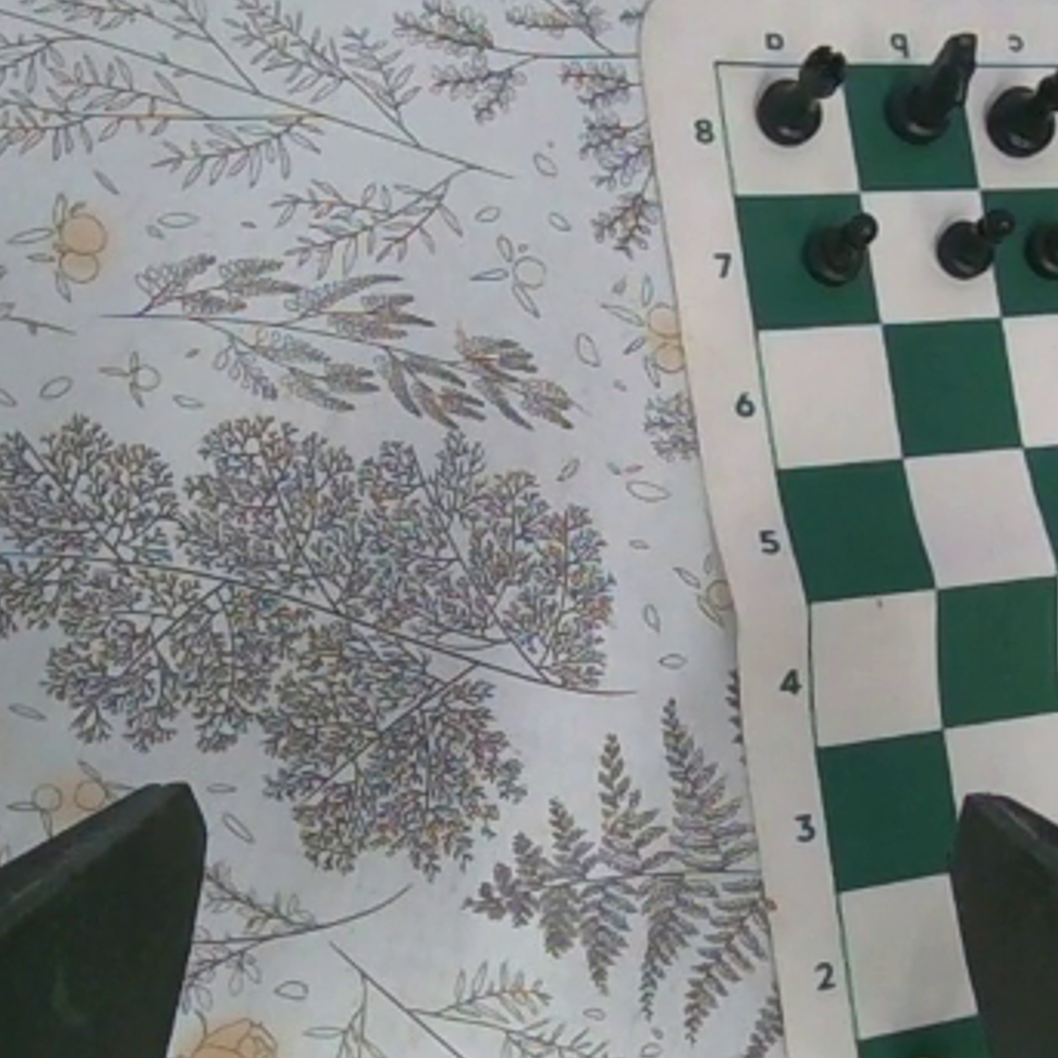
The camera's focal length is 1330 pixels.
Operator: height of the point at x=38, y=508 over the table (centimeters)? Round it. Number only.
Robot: 0
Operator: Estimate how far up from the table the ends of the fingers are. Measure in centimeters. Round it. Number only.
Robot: 17
